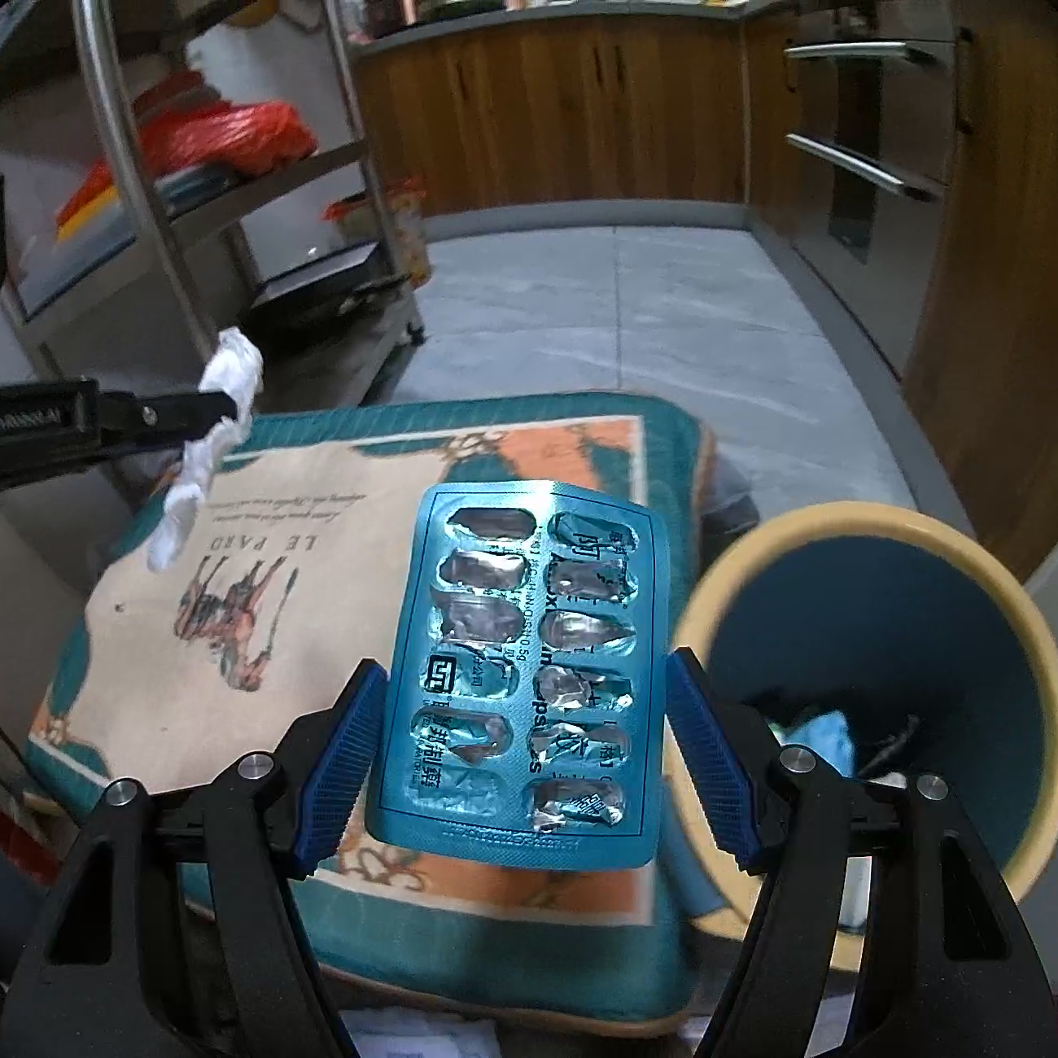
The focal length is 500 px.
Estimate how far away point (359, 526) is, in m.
0.346
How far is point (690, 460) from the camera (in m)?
0.371
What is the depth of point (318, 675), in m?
0.270
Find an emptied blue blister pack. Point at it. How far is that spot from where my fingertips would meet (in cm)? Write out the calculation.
Where the fingertips would meet: pixel (532, 677), depth ≈ 12.9 cm
Emptied blue blister pack: pixel (528, 652), depth ≈ 11.3 cm
Forward = object depth - fingertip depth = 11.3 - 12.9 = -1.6 cm
Right of the fingertips ≈ -0.1 cm
Down from the fingertips ≈ -1.1 cm
Total distance = √(forward² + right² + down²) = √((-1.6)² + (-0.1)² + (-1.1)²) = 1.9 cm
